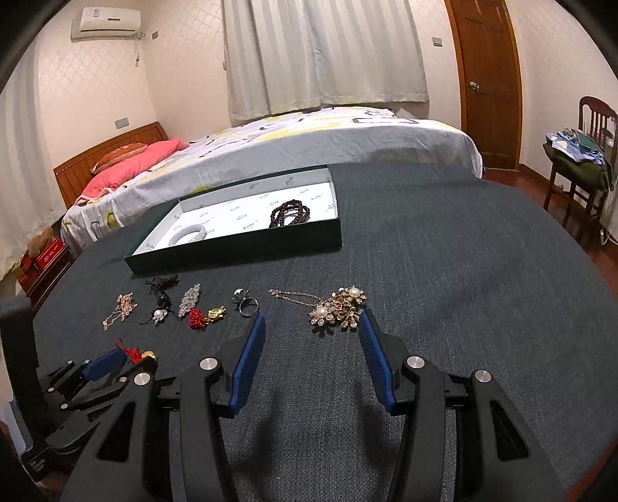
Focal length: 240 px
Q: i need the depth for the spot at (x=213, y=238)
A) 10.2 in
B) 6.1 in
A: A) 10.2 in
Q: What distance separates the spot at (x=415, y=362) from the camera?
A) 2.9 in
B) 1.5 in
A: A) 2.9 in
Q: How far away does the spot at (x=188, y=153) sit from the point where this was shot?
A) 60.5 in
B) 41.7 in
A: B) 41.7 in
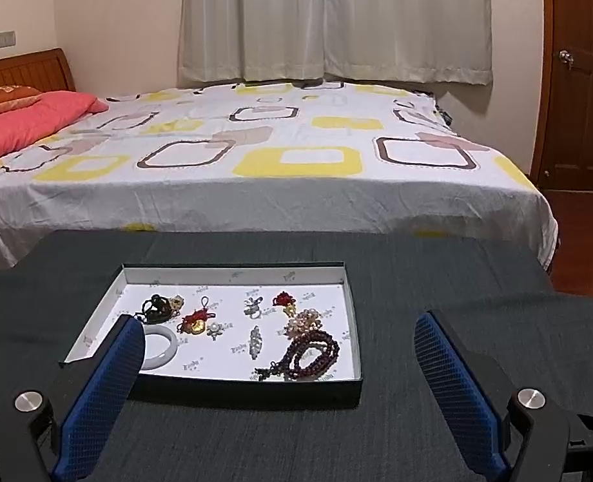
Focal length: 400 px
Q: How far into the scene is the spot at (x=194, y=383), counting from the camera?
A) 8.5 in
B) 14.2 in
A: B) 14.2 in
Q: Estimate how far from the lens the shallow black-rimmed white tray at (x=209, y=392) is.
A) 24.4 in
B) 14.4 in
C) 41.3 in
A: B) 14.4 in
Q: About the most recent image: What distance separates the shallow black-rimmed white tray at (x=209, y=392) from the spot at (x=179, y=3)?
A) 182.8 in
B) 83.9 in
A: B) 83.9 in
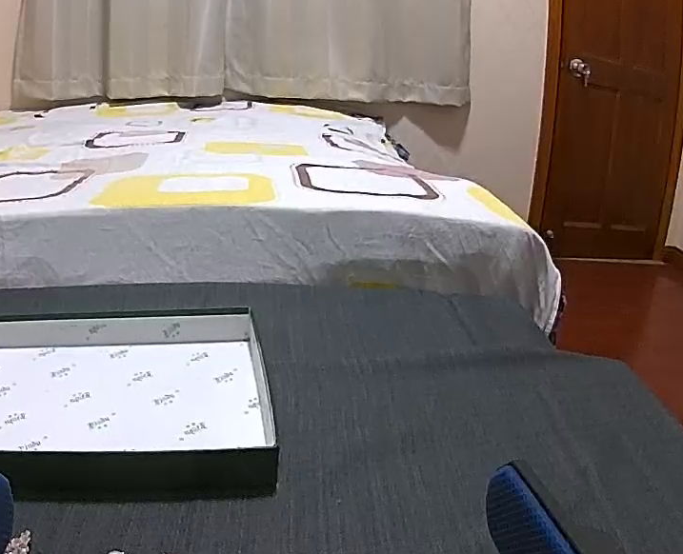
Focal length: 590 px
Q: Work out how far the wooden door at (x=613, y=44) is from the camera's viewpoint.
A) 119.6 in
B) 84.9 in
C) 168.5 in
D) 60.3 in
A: B) 84.9 in
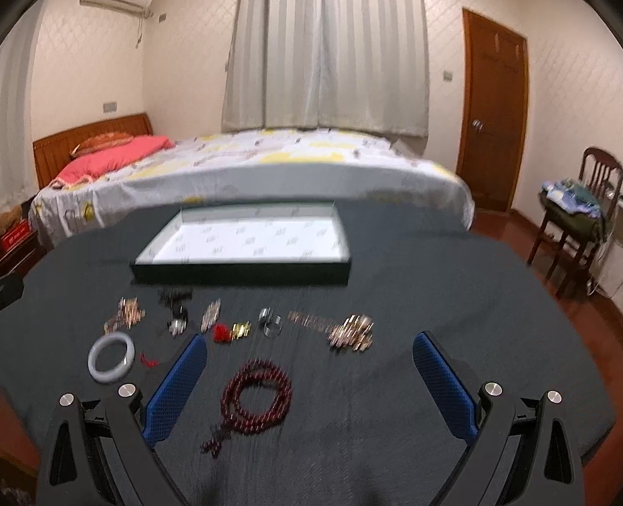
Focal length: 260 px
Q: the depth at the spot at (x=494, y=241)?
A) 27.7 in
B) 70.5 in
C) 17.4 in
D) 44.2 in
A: C) 17.4 in
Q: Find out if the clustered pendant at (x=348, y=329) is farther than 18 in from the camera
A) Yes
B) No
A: B) No
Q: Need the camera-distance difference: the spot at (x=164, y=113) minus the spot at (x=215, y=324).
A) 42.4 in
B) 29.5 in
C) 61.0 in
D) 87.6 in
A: C) 61.0 in
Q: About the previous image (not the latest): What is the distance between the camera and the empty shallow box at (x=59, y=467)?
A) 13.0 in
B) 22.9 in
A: A) 13.0 in
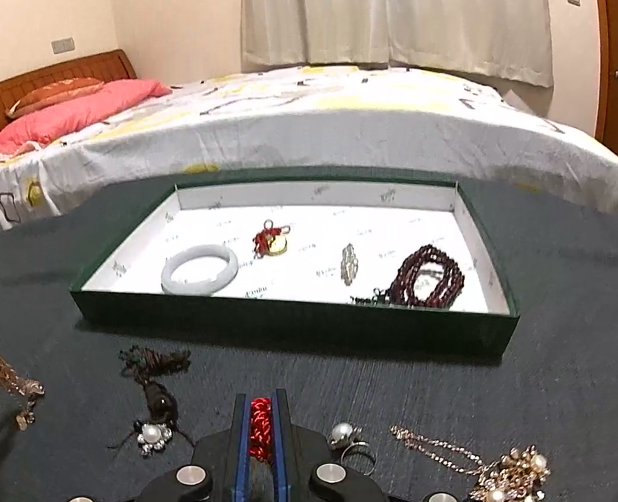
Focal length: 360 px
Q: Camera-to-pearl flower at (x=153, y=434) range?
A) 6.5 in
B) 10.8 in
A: A) 6.5 in
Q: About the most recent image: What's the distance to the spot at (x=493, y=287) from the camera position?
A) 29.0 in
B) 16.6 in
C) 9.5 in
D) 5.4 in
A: C) 9.5 in
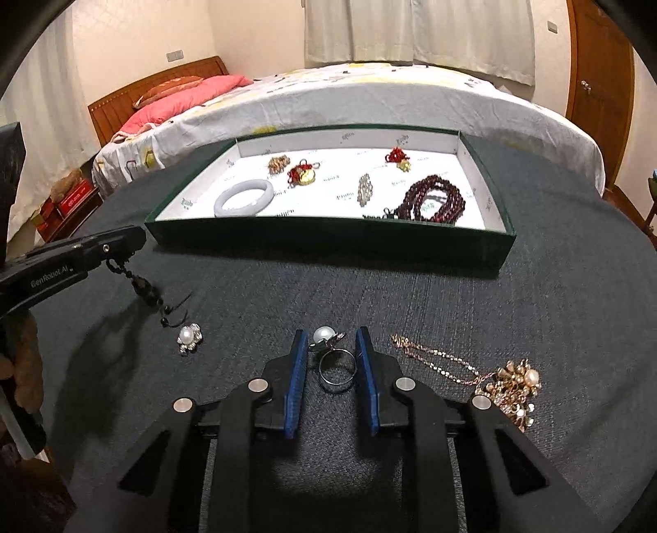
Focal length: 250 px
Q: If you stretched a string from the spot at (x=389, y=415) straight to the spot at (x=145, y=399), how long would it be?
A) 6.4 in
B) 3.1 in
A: A) 6.4 in
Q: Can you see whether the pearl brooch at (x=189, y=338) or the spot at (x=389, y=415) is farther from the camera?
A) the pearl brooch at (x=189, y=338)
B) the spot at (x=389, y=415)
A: A) the pearl brooch at (x=189, y=338)
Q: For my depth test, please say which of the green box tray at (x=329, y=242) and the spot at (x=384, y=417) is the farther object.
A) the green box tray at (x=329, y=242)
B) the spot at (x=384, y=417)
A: A) the green box tray at (x=329, y=242)
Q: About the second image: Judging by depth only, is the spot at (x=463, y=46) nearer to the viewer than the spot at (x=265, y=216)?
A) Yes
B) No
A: B) No
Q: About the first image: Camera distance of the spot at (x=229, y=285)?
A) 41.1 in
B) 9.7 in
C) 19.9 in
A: B) 9.7 in
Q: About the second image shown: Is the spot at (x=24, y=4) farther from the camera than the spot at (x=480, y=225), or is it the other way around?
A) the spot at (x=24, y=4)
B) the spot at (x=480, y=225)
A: A) the spot at (x=24, y=4)
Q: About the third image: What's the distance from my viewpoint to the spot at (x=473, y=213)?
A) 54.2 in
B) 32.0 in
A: B) 32.0 in
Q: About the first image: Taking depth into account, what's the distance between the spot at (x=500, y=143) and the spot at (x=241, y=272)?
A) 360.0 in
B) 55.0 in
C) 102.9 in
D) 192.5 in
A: C) 102.9 in
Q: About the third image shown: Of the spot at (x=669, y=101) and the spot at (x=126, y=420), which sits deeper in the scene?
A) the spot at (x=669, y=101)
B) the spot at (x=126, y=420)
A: A) the spot at (x=669, y=101)
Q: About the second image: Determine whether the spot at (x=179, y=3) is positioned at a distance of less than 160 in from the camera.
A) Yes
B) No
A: A) Yes
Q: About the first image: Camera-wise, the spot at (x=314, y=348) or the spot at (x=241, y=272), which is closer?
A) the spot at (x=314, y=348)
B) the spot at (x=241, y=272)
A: A) the spot at (x=314, y=348)
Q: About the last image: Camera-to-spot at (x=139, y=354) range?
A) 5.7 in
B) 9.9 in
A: A) 5.7 in
